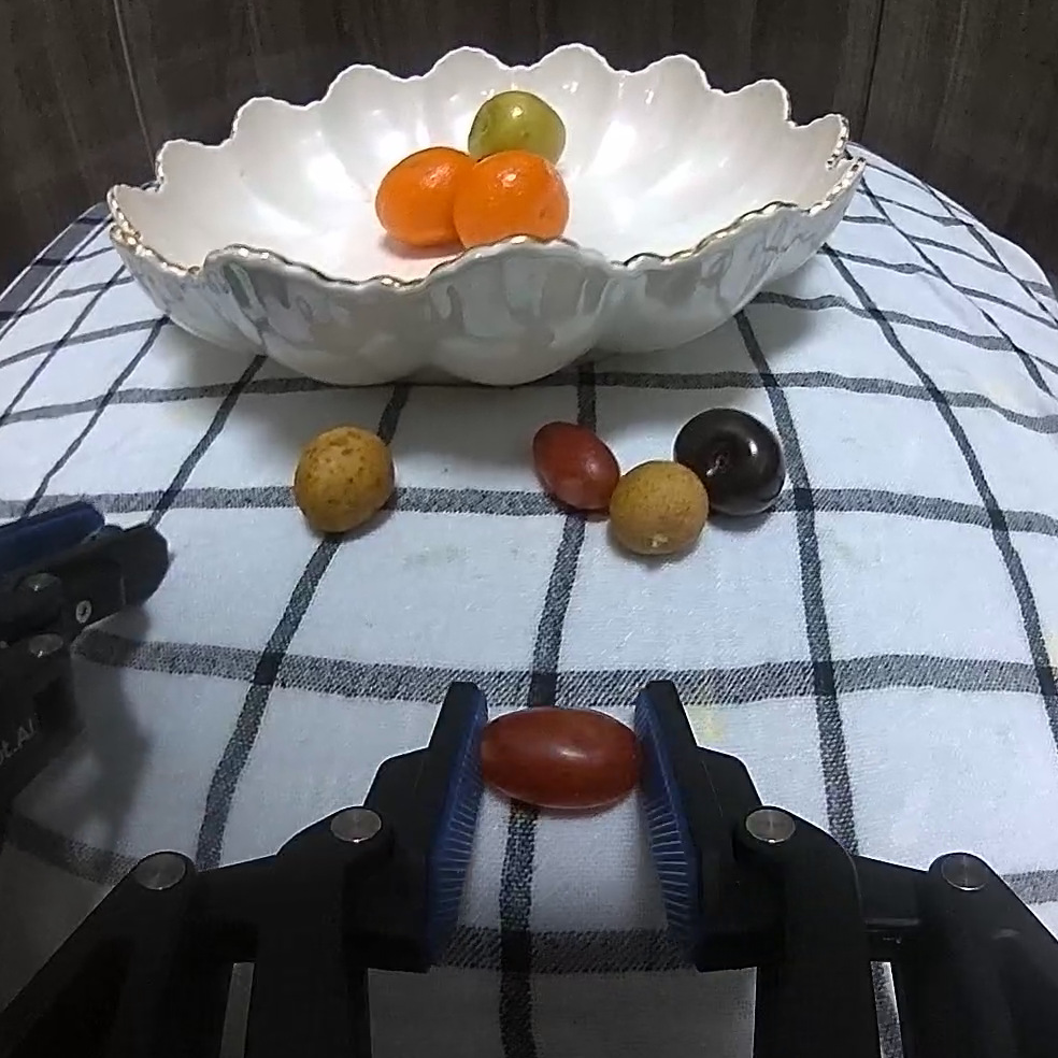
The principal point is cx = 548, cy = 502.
<question>From the gripper camera's point of view, where exactly is the blueberry? Please answer with x, y, z in centimetres using the axes x right, y down, z forward.</question>
<answer>(4.0, -1.8, 15.5)</answer>
